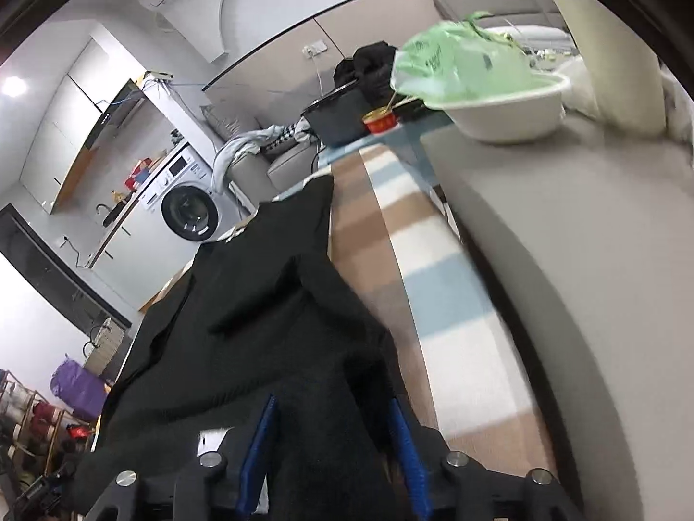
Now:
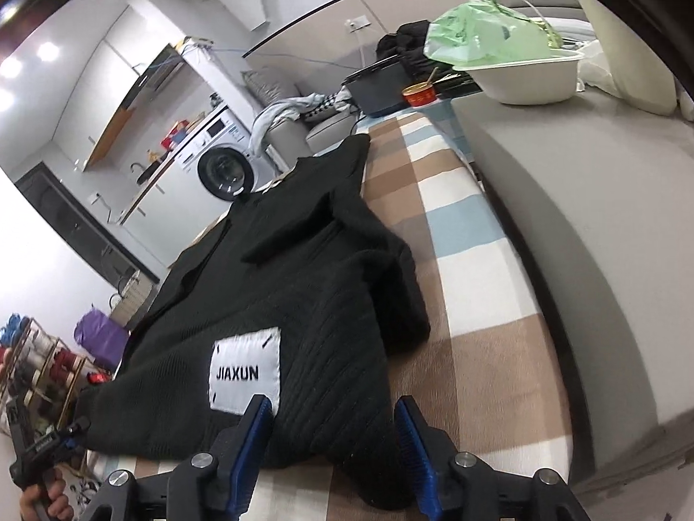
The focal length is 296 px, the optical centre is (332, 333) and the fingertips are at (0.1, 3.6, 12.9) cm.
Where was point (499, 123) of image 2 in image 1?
[476, 165]
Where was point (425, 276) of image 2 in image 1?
[408, 364]
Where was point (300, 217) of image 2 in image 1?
[266, 284]
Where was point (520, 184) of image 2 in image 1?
[503, 243]
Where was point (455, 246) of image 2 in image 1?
[438, 322]
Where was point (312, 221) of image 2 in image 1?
[279, 288]
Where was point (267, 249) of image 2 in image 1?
[234, 320]
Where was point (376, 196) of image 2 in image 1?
[345, 254]
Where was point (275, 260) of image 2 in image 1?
[244, 330]
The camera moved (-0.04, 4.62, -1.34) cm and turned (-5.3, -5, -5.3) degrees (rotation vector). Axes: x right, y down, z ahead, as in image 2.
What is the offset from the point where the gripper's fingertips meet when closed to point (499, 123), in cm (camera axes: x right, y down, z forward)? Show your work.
Same point in image 1: (476, 165)
Lens distortion: too large to triangulate
Depth by eye: about 16.5 cm
Right of the camera: about 13.5 cm
Down from the camera: about -17.0 cm
Offset = (right, down, depth) - fingertips = (13.5, -17.0, 16.5) - (0.1, 3.6, 12.9) = (13.4, -20.6, 3.6) cm
If I closed now, would that point be between the fingertips? no
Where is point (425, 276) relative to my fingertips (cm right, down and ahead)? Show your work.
Same point in image 1: (408, 364)
Lens distortion: small
Without the rotation = (408, 364) rotated by (5.3, 5, 5.3) degrees = (434, 345)
Shift in y = 345 - 276 = 69 px
Pixels from centre = 345 - 333 = 12 px
Depth = (focal length * move down - pixels from centre * move ahead) / shift = (296 * 4.62 - 12 * (-1.34)) / 69 = (1367.52 - (-16.08)) / 69 = 1383.6 / 69 = 20.1 cm
Right of the camera: about 6.6 cm
Down from the camera: about -4.1 cm
Offset = (right, down, depth) - fingertips = (6.6, -4.1, 20.1) - (0.1, 3.6, 12.9) = (6.5, -7.7, 7.2) cm
If I closed now, would that point be between the fingertips? no
